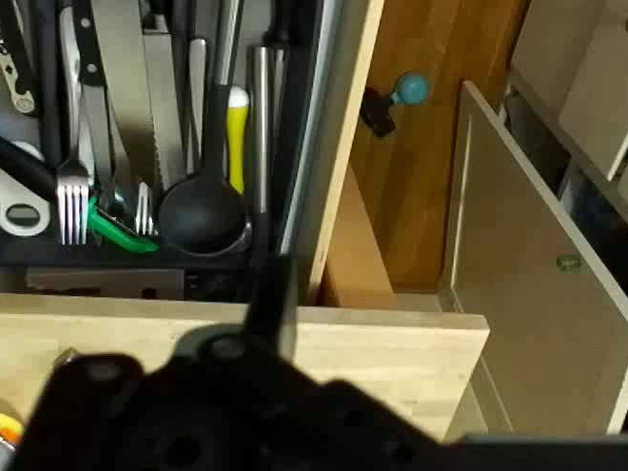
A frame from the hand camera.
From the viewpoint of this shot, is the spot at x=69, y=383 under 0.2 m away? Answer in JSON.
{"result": true}
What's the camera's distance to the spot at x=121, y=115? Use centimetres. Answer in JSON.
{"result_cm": 63.7}
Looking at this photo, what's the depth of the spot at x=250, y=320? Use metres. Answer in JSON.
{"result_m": 0.130}
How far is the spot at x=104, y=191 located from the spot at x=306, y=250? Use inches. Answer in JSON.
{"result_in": 7.9}
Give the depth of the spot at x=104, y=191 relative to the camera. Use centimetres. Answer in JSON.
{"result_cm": 67.5}
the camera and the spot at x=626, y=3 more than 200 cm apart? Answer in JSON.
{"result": false}
